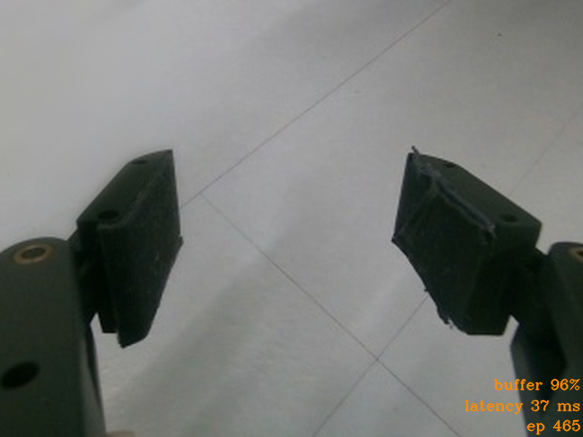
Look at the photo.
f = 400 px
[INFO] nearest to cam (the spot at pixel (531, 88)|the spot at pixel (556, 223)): the spot at pixel (556, 223)
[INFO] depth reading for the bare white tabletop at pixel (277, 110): 0.19 meters
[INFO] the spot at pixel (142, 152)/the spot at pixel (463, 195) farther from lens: the spot at pixel (142, 152)
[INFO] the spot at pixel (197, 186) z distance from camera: 0.17 meters
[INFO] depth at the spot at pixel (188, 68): 0.20 meters
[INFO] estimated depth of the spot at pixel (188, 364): 0.13 meters
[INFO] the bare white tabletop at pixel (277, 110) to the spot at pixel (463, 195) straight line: 0.12 meters
